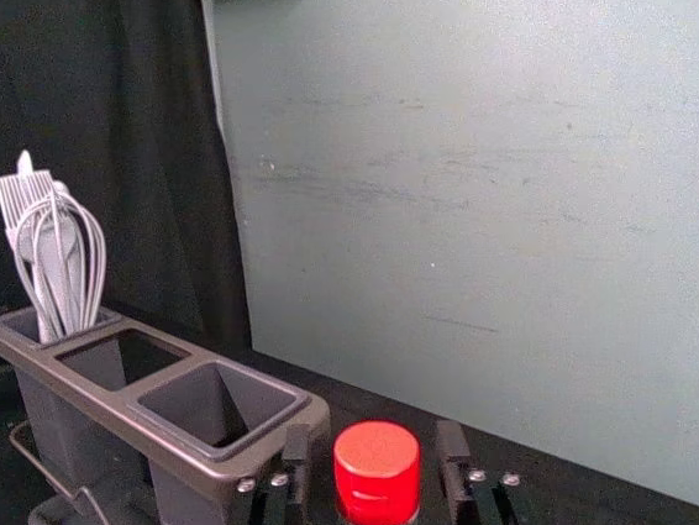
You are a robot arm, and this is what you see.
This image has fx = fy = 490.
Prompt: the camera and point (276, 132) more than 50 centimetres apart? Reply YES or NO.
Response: YES

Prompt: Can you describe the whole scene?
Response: A gripper is at the bottom of the view, with a red-capped item between its two dark fingers. To the left is a grey and brown holder with three compartments, one of which has pale utensils including a whisk in it. Behind them are a black curtain and a plain grey panel with scuff marks.

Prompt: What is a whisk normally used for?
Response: Beating or mixing food

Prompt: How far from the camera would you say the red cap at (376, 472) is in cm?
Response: Roughly 15.4 centimetres

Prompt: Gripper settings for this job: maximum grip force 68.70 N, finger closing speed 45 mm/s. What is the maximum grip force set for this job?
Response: The maximum grip force is set to 68.70 N.

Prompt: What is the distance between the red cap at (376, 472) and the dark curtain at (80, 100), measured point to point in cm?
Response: Roughly 84.7 centimetres

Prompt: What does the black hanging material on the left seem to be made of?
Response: Fabric

